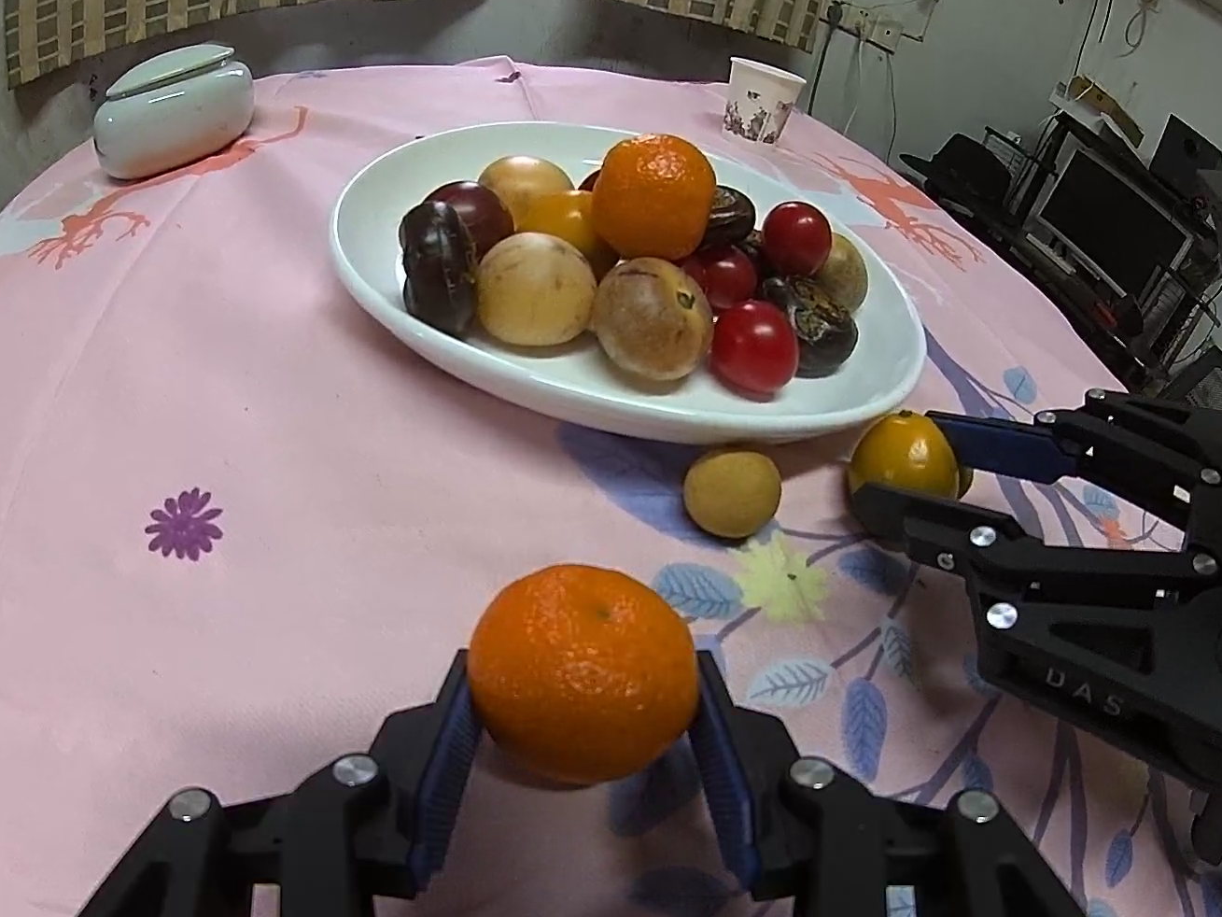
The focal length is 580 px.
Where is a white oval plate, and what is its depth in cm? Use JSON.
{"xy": [582, 402], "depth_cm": 14.1}
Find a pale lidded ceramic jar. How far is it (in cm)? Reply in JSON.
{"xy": [173, 112], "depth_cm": 24.8}
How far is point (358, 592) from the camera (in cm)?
13.5
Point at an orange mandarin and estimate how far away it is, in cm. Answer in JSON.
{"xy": [582, 670], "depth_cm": 9.4}
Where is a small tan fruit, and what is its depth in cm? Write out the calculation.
Pixel: (730, 491)
Edge pixels: (732, 448), (732, 541)
Size in the image = 541 − 448 = 93 px
Actual size ≈ 2.6 cm
Distance from the camera = focal length × actual size / size in the image = 580 × 2.6 / 93 = 16.2 cm
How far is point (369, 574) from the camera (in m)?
0.14
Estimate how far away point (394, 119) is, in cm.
33.9
